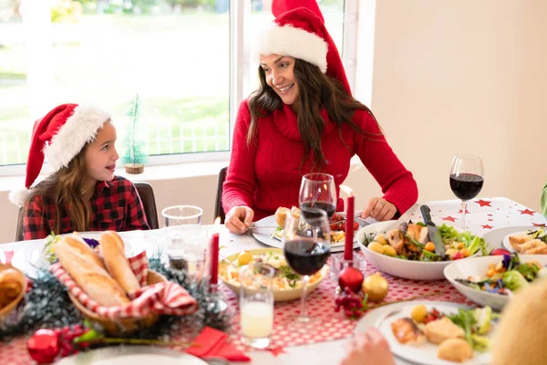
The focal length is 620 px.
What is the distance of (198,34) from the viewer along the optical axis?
317cm

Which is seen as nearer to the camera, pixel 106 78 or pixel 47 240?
pixel 47 240

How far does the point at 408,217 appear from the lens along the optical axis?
1.88m

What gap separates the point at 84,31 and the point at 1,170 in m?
0.76

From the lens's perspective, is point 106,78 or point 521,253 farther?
point 106,78

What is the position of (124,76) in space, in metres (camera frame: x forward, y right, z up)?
(3.08, -0.74, 0.52)

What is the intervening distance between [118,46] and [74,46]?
210 millimetres

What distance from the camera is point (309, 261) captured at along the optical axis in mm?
1177

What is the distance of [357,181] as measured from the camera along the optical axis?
3340 mm

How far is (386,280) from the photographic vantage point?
4.42 feet

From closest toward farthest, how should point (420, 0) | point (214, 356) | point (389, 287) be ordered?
point (214, 356), point (389, 287), point (420, 0)

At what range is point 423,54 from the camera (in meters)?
3.29

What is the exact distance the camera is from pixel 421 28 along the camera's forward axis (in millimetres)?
3244

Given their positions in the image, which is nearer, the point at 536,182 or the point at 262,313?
the point at 262,313

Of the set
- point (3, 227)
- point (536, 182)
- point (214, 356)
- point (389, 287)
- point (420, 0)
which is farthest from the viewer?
point (536, 182)

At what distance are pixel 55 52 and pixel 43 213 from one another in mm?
1183

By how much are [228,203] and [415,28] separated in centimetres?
170

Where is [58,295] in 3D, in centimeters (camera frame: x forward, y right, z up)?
(121, -42, -22)

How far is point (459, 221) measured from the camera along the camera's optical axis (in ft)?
6.08

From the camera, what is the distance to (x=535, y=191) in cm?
379

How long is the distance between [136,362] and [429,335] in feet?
1.68

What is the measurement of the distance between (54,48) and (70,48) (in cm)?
7

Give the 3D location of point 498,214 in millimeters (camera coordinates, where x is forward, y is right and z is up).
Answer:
(1924, 693, -100)
